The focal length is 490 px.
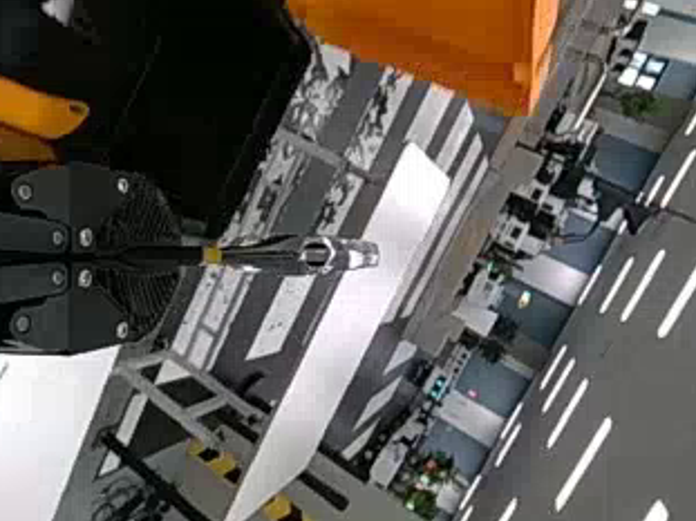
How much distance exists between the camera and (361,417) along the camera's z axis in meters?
7.35

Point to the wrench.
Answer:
(318, 258)

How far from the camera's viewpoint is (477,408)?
14.15m

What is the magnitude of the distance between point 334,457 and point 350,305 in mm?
1815

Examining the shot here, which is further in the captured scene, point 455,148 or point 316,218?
point 455,148

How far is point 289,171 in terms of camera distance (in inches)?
85.90

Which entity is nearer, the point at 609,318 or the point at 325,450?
the point at 325,450

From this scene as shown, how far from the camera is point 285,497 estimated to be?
2556 mm

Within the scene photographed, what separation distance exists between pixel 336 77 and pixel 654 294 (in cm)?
678.2

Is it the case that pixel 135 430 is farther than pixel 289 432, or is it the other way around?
pixel 135 430

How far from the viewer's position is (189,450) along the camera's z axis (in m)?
2.67

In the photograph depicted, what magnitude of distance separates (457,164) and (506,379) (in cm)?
1079.9

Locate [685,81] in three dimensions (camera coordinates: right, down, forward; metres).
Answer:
(8.797, -4.678, 12.772)

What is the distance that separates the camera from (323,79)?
2076 millimetres

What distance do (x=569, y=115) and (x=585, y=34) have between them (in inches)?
89.26

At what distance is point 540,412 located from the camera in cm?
1052.7

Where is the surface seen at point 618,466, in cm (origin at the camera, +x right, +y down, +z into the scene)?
(268.4, 204.7, 487.5)

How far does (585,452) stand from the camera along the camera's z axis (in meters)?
6.12
